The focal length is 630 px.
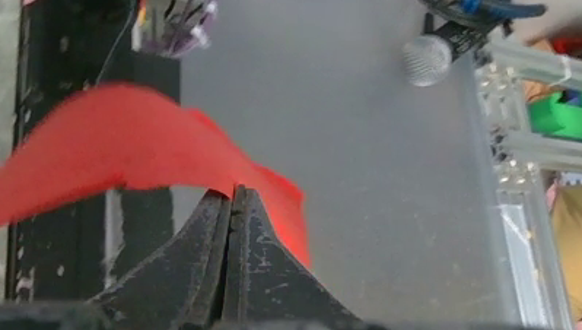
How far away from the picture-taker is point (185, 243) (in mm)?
104

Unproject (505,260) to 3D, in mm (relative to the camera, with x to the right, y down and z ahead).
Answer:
(229, 101, 694)

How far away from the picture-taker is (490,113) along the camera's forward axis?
29.43 inches

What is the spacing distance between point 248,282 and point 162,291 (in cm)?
1.2

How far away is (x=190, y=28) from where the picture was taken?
0.54m

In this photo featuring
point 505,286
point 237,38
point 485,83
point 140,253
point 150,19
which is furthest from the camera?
point 485,83

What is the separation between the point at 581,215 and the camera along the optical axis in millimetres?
889

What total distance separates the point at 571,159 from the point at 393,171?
11.39 inches

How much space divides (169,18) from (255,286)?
487 mm

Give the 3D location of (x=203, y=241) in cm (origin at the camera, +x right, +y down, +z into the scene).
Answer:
(-1.5, 1.3, 10.5)

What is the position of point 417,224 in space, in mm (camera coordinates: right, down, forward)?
(125, 58, 639)

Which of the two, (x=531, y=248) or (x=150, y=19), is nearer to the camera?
(x=150, y=19)

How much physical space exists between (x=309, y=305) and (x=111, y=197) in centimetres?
41.5

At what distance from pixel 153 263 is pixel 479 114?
689 mm

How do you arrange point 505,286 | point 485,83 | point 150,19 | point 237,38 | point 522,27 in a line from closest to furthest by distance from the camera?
point 150,19 → point 237,38 → point 505,286 → point 485,83 → point 522,27

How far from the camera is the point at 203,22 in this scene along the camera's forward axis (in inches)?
21.71

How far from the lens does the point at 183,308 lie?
0.257ft

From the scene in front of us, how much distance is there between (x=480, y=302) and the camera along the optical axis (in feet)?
2.15

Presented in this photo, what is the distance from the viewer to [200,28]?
549mm

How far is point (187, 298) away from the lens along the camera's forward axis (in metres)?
0.08

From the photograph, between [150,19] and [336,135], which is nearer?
[150,19]

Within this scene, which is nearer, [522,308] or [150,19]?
[150,19]

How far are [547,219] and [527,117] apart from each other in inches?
5.01
